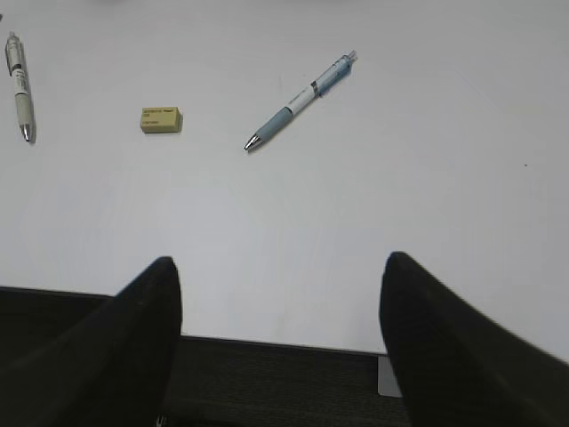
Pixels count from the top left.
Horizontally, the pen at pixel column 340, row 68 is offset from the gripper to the right.
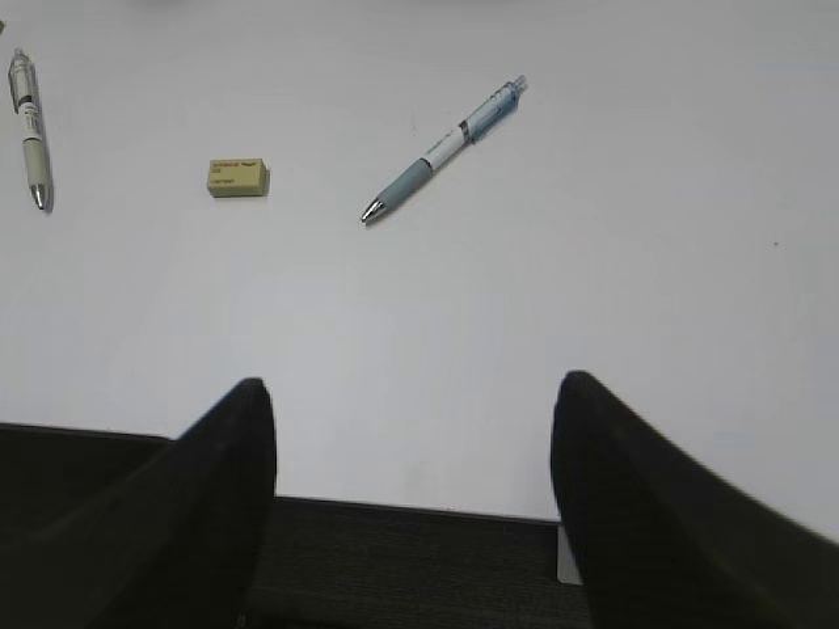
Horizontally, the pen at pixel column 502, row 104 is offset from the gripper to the right.
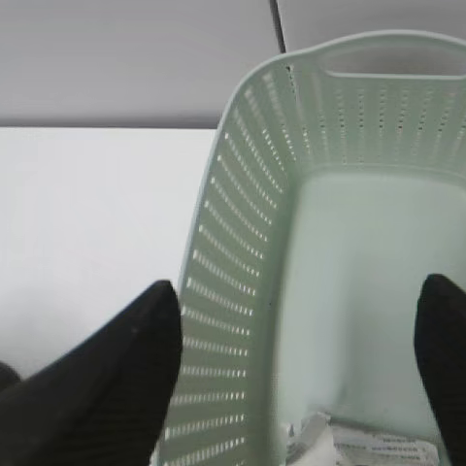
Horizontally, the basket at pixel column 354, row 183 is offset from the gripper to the right.
